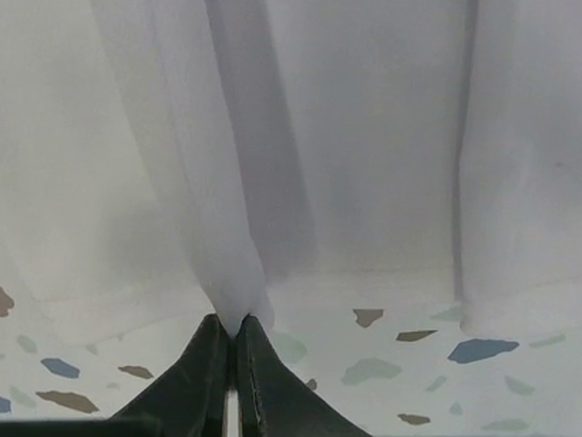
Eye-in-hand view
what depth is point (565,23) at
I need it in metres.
approximately 0.118 metres
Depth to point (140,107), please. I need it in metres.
approximately 0.132 metres
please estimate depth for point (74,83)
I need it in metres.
approximately 0.131 metres
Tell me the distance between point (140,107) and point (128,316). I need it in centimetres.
approximately 7.6 centimetres
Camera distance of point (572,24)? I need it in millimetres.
approximately 119 millimetres
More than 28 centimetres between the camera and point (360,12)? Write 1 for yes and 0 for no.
0
